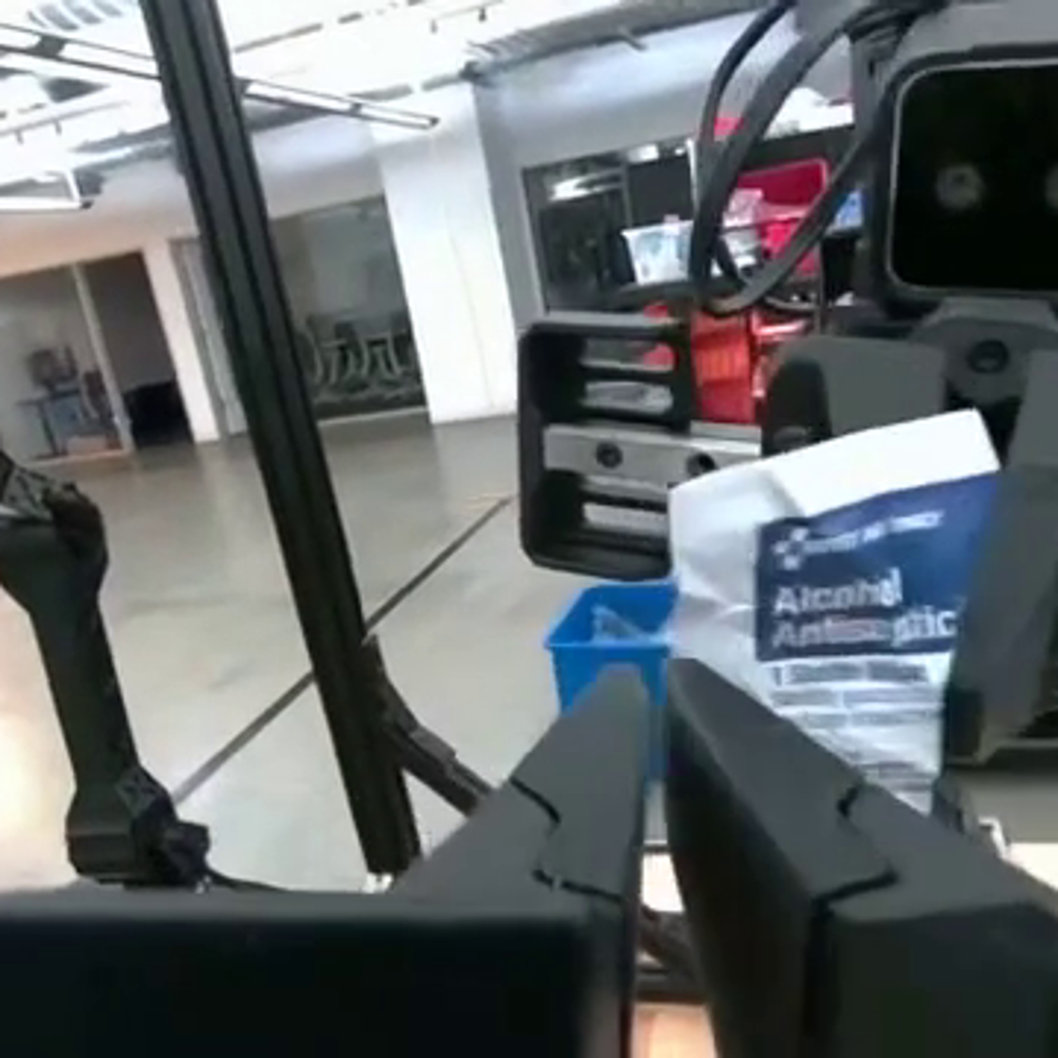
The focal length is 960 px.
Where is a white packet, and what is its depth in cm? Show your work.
Position in the image: (827, 533)
Edge pixels: (674, 558), (956, 614)
Size in pixels = √((956 − 674)² + (614 − 558)²) = 288 px
True size ≈ 3.5 cm
Distance = focal length × true size / size in pixels = 960 × 3.5 / 288 = 11.7 cm
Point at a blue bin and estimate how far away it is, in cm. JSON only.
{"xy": [639, 603], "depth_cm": 264.1}
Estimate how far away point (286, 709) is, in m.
3.149
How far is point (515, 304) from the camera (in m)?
5.875
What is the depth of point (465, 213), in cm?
575.7
